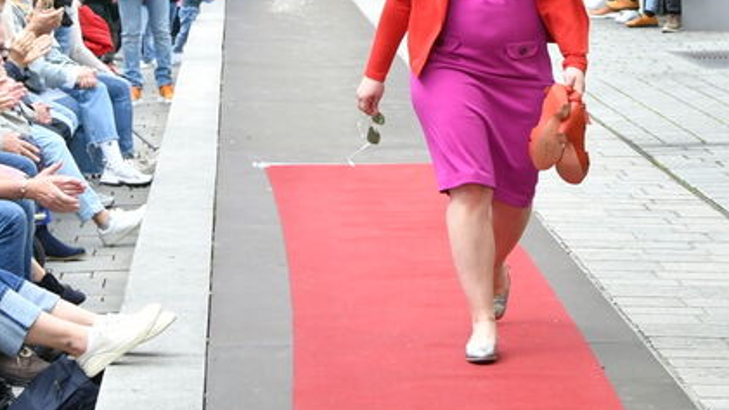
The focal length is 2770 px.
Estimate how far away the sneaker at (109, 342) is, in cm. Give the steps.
Opposite edges: (86, 374), (150, 320)
True size across the line of sight ≈ 24.0 cm
Size in pixels = sqrt((150 - 86)^2 + (374 - 320)^2) = 84 px
Distance from the camera = focal length * true size / size in pixels = 2770 * 24.0 / 84 = 791.4 cm
